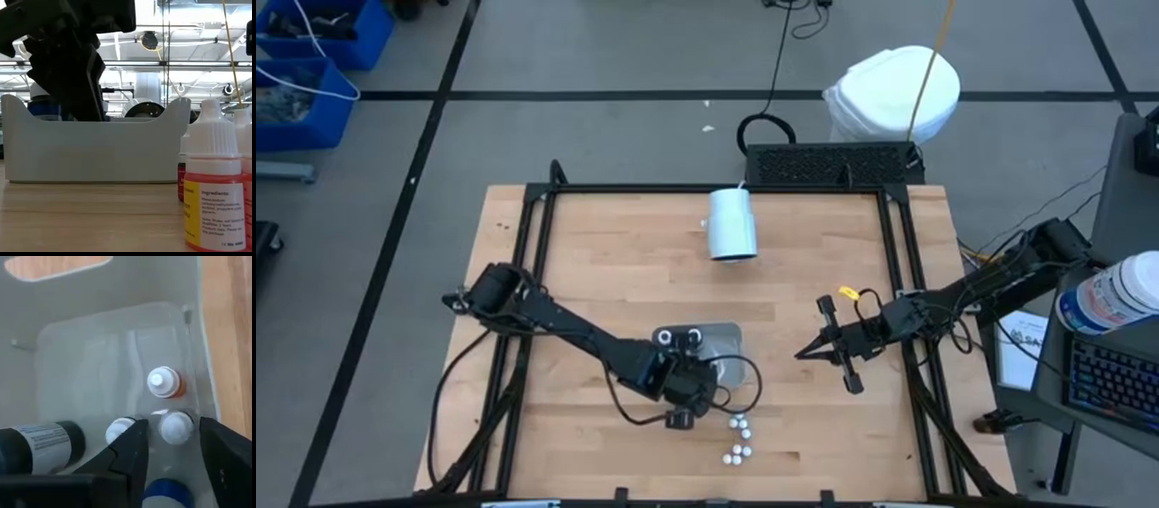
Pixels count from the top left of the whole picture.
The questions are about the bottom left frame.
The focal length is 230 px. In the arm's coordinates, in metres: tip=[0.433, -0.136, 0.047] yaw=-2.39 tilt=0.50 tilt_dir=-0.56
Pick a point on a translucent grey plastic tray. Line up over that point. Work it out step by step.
Translucent grey plastic tray: pixel (9, 339)
Where the gripper would land: (172, 423)
Offset right in the image ≈ -0.114 m
Offset up in the image ≈ 0.056 m
Image right, in the arm's axes = (cos(yaw), sin(yaw)) = (cos(-2.39), sin(-2.39)) = (-0.731, -0.683)
Image up, in the arm's axes = (-sin(yaw), cos(yaw)) = (0.683, -0.731)
Move = offset right × image right + offset up × image up = -0.114 × (-0.731, -0.683) + 0.056 × (0.683, -0.731) = (0.122, 0.037) m
Goal = tip + move = (0.433, -0.136) + (0.122, 0.037) = (0.555, -0.099) m
Length of the move = √(0.122² + 0.037²) = 0.127 m
Lined up before moving (within 0.02 m)? 0.127 ≥ 0.02, so no
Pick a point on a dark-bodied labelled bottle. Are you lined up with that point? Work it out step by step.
Dark-bodied labelled bottle: pixel (31, 444)
Where the gripper would land: (172, 423)
Offset right in the image ≈ -0.070 m
Offset up in the image ≈ -0.011 m
Image right, in the arm's axes = (cos(yaw), sin(yaw)) = (cos(-2.39), sin(-2.39)) = (-0.731, -0.683)
Image up, in the arm's axes = (-sin(yaw), cos(yaw)) = (0.683, -0.731)
Move = offset right × image right + offset up × image up = -0.070 × (-0.731, -0.683) + (-0.011) × (0.683, -0.731) = (0.044, 0.056) m
Goal = tip + move = (0.433, -0.136) + (0.044, 0.056) = (0.477, -0.080) m
Length of the move = √(0.044² + 0.056²) = 0.071 m
Lined up (within 0.02 m)? 0.071 ≥ 0.02, so no
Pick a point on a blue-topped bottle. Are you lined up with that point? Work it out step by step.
Blue-topped bottle: pixel (166, 493)
Where the gripper would land: (172, 423)
Offset right in the image ≈ -0.006 m
Offset up in the image ≈ -0.042 m
Image right, in the arm's axes = (cos(yaw), sin(yaw)) = (cos(-2.39), sin(-2.39)) = (-0.731, -0.683)
Image up, in the arm's axes = (-sin(yaw), cos(yaw)) = (0.683, -0.731)
Move = offset right × image right + offset up × image up = -0.006 × (-0.731, -0.683) + (-0.042) × (0.683, -0.731) = (-0.024, 0.035) m
Goal = tip + move = (0.433, -0.136) + (-0.024, 0.035) = (0.409, -0.101) m
Length of the move = √((-0.024)² + 0.035²) = 0.042 m
Lined up (within 0.02 m)? 0.042 ≥ 0.02, so no
